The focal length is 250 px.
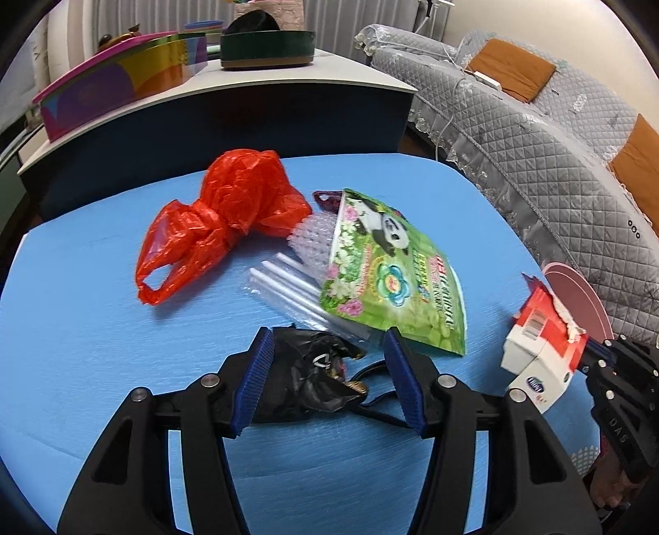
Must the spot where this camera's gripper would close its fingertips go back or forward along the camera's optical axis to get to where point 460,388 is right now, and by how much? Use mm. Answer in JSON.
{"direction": "back", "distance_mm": 62}

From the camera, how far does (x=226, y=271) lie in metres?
0.18

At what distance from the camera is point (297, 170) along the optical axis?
263 millimetres

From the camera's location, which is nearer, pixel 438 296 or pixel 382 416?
pixel 382 416

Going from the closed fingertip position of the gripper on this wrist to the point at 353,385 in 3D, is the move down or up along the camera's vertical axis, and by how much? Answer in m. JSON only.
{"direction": "down", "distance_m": 0.024}

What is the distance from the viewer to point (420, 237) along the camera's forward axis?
0.20 metres

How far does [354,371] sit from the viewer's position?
0.15 metres

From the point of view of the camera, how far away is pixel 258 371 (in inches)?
3.65

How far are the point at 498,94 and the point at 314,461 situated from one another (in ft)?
3.63

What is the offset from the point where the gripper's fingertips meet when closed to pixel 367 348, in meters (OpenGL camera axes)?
(0.024, -0.016, -0.023)

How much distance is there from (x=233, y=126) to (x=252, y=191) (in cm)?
14.1

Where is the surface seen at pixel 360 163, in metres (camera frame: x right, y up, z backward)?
(0.037, 0.127, -0.287)

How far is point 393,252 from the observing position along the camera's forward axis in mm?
157

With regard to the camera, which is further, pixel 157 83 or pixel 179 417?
pixel 157 83

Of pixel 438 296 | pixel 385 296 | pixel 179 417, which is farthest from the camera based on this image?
pixel 438 296

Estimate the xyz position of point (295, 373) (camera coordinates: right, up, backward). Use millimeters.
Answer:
(-17, -52, -117)

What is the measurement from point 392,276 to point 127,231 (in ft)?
0.81

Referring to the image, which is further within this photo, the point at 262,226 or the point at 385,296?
the point at 262,226

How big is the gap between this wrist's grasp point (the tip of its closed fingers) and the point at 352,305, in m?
0.02

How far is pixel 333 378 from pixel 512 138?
0.82m

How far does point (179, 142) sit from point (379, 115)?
240 mm

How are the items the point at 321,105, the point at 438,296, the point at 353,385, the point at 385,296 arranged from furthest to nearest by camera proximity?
the point at 321,105 → the point at 438,296 → the point at 385,296 → the point at 353,385

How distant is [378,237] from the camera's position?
0.504 ft

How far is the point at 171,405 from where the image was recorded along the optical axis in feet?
0.21

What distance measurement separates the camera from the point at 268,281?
0.17 metres

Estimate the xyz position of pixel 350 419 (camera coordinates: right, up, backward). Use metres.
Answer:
(0.012, -0.089, -0.130)

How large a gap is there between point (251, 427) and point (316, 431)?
1.48 inches
